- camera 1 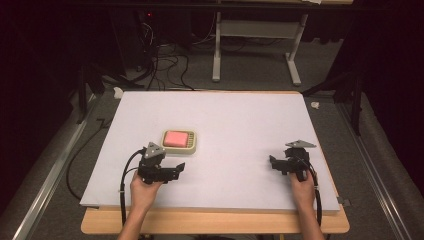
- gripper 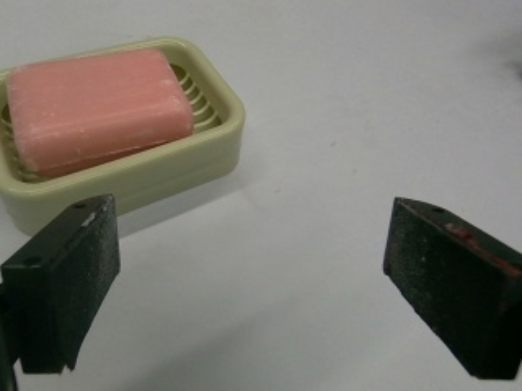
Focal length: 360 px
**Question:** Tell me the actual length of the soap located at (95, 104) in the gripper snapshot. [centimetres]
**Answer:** 7.4 centimeters or so.

